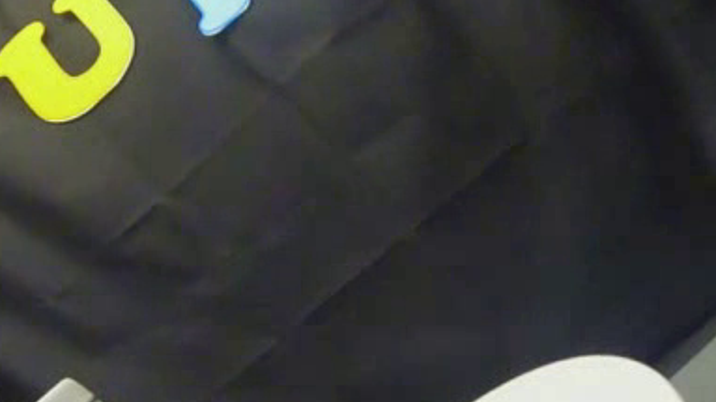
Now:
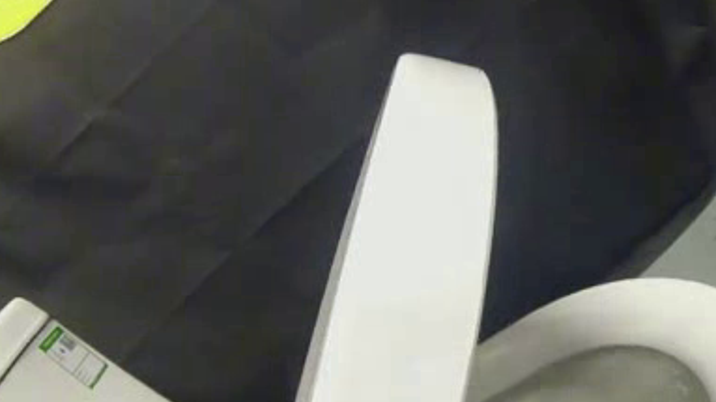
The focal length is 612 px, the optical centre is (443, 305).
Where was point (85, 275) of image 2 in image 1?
[139, 351]
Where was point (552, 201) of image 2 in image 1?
[585, 306]
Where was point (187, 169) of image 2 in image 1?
[240, 257]
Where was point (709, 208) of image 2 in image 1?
out of view
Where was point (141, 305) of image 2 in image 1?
[191, 381]
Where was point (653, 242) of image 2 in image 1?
[690, 341]
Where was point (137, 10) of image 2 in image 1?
[196, 101]
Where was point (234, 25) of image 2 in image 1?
[287, 122]
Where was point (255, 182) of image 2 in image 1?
[303, 273]
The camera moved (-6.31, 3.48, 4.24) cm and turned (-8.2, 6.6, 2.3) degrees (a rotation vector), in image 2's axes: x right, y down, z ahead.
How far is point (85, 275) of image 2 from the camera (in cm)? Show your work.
Same point in image 1: (139, 351)
Lens distortion: too large to triangulate
Depth by eye ≈ 102.6 cm
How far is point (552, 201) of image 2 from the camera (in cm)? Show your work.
Same point in image 1: (585, 306)
Lens distortion: too large to triangulate
Depth by eye ≈ 112.3 cm
